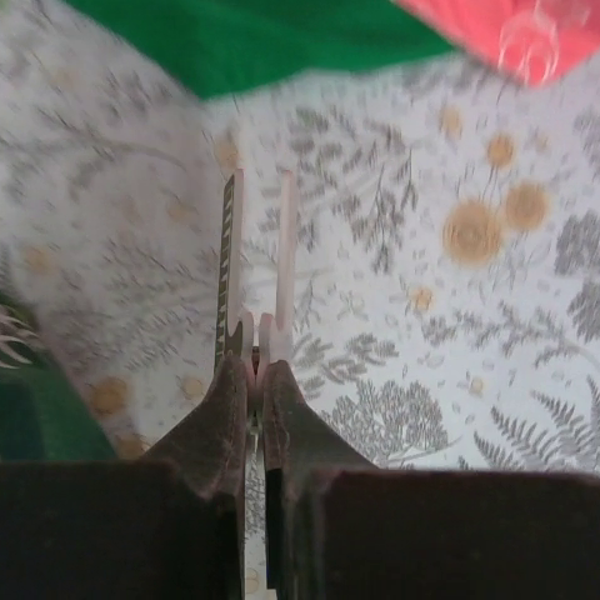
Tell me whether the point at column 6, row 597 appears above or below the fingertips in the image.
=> below
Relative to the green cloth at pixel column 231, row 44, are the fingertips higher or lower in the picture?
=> lower
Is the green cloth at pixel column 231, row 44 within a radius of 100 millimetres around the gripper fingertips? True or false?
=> false
